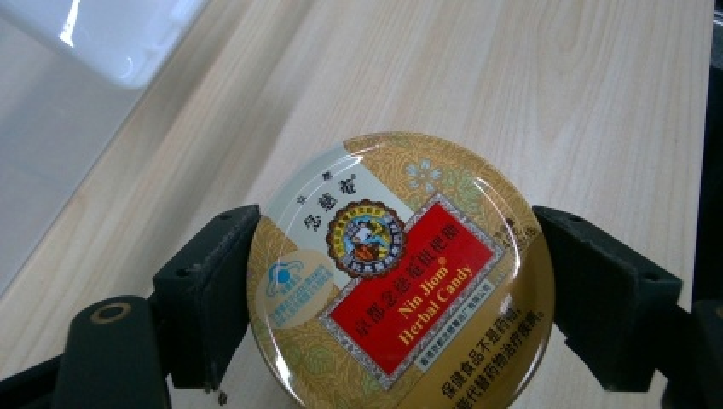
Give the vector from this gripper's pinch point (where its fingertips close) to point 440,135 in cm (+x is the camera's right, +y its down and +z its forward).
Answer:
(2.5, -3.8, 4.9)

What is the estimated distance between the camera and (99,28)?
0.094m

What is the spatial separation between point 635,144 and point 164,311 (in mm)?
196

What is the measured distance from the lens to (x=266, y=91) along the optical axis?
0.534ft

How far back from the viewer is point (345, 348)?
2.96 inches

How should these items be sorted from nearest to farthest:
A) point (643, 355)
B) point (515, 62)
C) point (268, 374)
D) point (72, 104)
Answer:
point (643, 355), point (268, 374), point (72, 104), point (515, 62)

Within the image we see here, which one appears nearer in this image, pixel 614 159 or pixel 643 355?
pixel 643 355

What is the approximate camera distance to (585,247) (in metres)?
0.077

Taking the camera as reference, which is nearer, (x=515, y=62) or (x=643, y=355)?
(x=643, y=355)

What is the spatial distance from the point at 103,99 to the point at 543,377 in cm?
20.8

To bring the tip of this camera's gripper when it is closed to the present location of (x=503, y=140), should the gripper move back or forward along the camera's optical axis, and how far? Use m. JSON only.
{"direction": "forward", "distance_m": 0.050}

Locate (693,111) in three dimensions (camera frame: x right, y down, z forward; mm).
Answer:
(159, -45, 176)

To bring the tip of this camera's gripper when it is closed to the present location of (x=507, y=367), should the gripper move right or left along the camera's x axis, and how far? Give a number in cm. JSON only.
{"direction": "right", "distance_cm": 2.0}

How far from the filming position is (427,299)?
0.255 feet

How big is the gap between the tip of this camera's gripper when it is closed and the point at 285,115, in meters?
0.078

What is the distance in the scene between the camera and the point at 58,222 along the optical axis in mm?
139

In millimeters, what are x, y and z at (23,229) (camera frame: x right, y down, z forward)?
(-127, 9, 137)

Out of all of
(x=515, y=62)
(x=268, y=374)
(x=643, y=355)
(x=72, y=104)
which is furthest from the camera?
(x=515, y=62)

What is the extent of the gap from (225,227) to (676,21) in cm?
24.6

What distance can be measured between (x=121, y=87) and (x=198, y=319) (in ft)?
0.231

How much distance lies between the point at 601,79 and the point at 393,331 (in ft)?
0.568

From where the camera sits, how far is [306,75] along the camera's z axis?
6.57 inches

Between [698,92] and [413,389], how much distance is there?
209 millimetres

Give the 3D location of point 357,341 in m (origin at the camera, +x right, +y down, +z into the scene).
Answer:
(-0.001, 0.028, 0.076)

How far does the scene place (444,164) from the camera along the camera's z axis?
0.084 metres

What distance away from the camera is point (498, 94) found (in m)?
0.171

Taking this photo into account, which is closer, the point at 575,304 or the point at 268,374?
the point at 575,304
